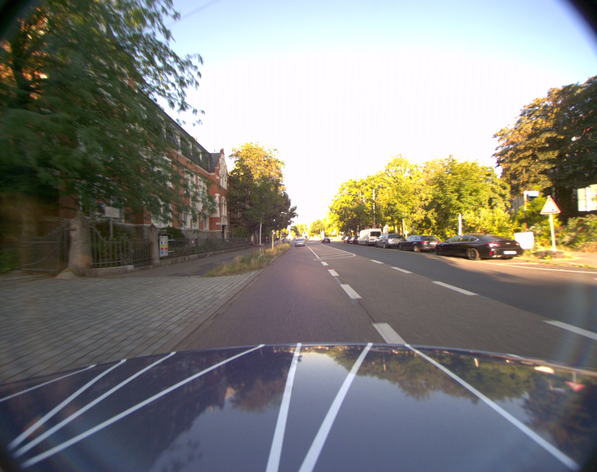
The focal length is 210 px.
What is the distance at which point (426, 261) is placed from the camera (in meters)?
10.6

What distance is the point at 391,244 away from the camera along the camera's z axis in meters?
23.2

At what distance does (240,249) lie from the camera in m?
23.3

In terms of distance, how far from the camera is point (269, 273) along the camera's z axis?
9796mm

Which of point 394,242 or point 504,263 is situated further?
point 394,242

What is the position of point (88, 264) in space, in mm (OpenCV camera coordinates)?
(-7697, 945, 7640)

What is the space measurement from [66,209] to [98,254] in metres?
3.90

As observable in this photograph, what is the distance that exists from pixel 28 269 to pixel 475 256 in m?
19.7

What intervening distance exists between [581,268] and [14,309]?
16840 mm

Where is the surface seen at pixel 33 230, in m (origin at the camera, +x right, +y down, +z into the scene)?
(-11.28, -0.31, 8.90)

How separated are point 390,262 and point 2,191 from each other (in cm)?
1558

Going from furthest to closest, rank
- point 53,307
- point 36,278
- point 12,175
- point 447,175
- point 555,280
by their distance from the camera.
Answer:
point 447,175
point 12,175
point 36,278
point 555,280
point 53,307

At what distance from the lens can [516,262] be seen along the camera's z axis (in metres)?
9.46

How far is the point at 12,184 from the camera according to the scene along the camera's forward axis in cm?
891

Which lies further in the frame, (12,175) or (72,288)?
(12,175)

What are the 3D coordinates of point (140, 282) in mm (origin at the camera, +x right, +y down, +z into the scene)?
(-5609, 1561, 7400)

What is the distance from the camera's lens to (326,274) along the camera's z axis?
8080 mm

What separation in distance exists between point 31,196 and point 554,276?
1932 centimetres

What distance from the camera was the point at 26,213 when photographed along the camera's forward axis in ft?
28.6

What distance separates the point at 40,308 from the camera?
470 centimetres

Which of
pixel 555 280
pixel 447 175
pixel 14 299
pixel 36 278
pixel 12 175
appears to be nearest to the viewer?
pixel 14 299

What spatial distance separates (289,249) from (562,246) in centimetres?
2310

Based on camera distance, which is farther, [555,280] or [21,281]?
[21,281]
